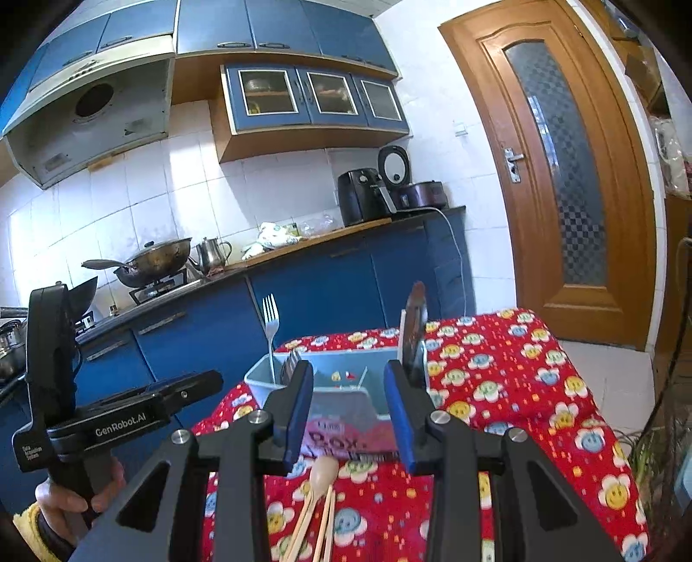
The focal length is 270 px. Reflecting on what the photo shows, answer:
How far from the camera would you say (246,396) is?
1.406 feet

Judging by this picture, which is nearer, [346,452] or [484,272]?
[346,452]

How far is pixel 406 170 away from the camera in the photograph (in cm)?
150.3

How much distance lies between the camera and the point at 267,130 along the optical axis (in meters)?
0.907

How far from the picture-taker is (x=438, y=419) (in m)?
0.074

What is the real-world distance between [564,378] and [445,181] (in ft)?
4.713

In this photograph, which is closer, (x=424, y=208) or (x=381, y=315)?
(x=381, y=315)

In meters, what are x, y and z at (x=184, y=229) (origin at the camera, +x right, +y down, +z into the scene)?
(-0.741, -0.323, 1.013)

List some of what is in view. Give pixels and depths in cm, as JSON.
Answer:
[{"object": "fork", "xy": [270, 320], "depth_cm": 33.8}, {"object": "wooden spoon", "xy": [322, 475], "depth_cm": 22.8}, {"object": "light-blue utensil holder", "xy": [346, 389], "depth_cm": 21.8}]

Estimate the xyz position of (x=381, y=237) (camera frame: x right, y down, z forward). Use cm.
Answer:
(13.7, -25.0, 103.1)

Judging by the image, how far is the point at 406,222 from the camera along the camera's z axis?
1.103 meters

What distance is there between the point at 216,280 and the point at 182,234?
577mm

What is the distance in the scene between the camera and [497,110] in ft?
3.011

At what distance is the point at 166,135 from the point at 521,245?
185.8 centimetres

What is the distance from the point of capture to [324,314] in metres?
0.898

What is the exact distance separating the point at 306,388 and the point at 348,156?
166.7 cm

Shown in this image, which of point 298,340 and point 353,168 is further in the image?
point 353,168

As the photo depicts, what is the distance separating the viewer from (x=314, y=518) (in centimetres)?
18.4
